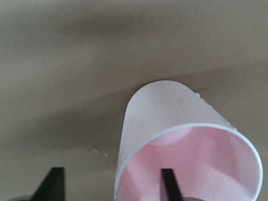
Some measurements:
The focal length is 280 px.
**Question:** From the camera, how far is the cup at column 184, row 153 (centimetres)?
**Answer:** It's roughly 20.8 cm from the lens.

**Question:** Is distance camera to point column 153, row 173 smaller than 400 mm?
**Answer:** yep

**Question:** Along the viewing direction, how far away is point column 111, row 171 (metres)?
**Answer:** It's about 0.233 m away.

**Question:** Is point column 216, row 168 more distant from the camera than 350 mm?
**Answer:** nope

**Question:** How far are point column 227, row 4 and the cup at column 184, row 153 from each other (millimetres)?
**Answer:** Best guess: 111 mm.

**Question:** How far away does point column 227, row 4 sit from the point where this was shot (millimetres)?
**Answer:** 183 mm.

